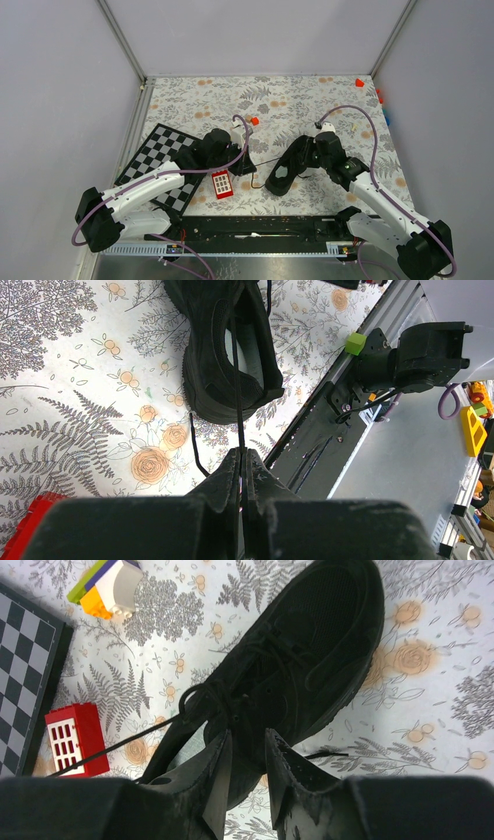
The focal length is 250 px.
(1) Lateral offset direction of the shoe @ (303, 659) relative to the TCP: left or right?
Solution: For the shoe @ (303, 659), it's right.
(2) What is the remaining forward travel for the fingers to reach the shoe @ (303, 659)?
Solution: The shoe @ (303, 659): 5.3 cm.
